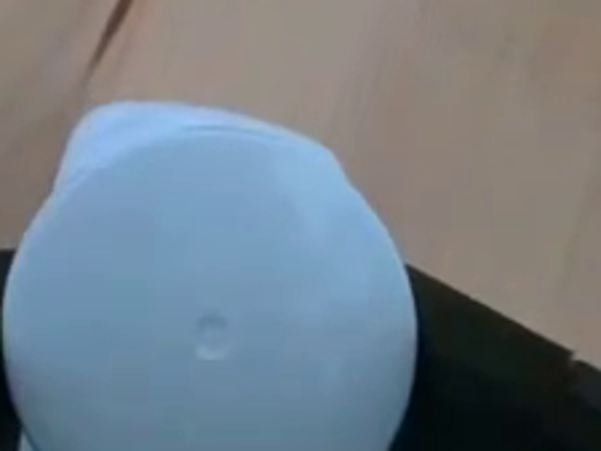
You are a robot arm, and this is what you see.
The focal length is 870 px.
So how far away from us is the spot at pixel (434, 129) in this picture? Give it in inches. Depth: 7.0 in.
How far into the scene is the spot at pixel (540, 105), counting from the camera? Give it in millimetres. It's 184 mm away.
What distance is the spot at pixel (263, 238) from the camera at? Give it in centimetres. 8.2 cm from the camera.
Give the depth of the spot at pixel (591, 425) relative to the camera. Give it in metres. That's 0.072 m.
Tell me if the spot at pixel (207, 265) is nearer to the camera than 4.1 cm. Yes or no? No
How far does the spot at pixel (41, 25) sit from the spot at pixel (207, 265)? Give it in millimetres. They're about 96 mm apart.
